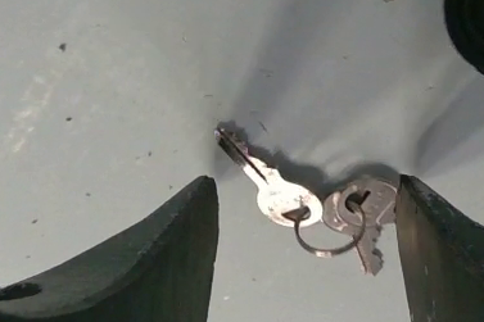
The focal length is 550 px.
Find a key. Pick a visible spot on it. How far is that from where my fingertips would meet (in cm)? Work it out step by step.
Where the fingertips would meet: at (306, 185), depth: about 14.9 cm
Key: at (358, 205), depth: about 15.9 cm
Forward = object depth - fingertip depth = 15.9 - 14.9 = 1.0 cm
Right of the fingertips: about 1.5 cm
Down from the fingertips: about 0.7 cm
Distance = sqrt(forward^2 + right^2 + down^2) = sqrt(1.0^2 + 1.5^2 + 0.7^2) = 1.9 cm
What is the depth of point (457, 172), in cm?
15.2
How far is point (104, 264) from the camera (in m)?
0.084
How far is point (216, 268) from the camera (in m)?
0.178
